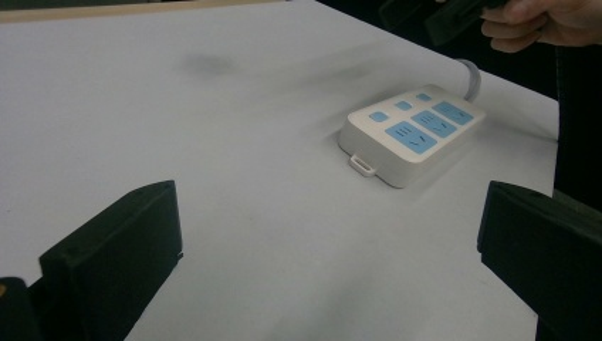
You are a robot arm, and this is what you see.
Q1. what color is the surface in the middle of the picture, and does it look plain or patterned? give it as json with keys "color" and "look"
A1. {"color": "white", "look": "plain"}

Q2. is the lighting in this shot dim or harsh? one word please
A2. dim

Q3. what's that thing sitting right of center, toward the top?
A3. a white and blue power strip

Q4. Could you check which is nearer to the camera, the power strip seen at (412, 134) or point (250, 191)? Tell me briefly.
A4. Point (250, 191), it seems.

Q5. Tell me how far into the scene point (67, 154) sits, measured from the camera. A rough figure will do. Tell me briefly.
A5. Point (67, 154) sits about 203 mm away.

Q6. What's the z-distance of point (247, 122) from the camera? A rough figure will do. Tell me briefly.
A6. It's about 270 mm away.

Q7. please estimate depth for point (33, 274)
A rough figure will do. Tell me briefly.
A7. Around 143 mm.

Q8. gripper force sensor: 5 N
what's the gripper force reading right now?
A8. 5 N

